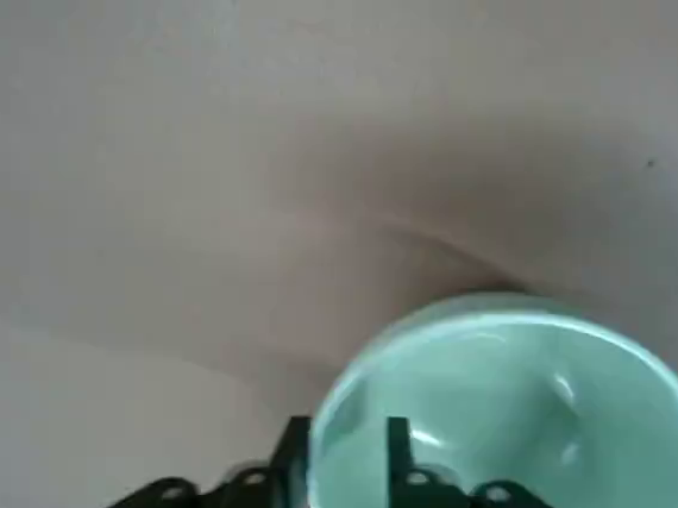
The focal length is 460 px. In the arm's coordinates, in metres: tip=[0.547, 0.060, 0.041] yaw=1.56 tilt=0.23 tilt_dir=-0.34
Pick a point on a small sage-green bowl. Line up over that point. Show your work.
Small sage-green bowl: at (538, 409)
Going straight down, the gripper lands at: (354, 423)
Error right in the image ≈ 0.070 m
Error up in the image ≈ -0.004 m
Image right, in the arm's axes = (cos(yaw), sin(yaw)) = (cos(1.56), sin(1.56)) = (0.011, 1.000)
Image up, in the arm's axes = (-sin(yaw), cos(yaw)) = (-1.000, 0.011)
Move = error right × image right + error up × image up = 0.070 × (0.011, 1.000) + (-0.004) × (-1.000, 0.011) = (0.005, 0.070) m
Goal = tip + move = (0.547, 0.060) + (0.005, 0.070) = (0.552, 0.130) m
Length of the move = √(0.005² + 0.070²) = 0.070 m
Lined up already (within 0.02 m)? 0.070 ≥ 0.02, so no
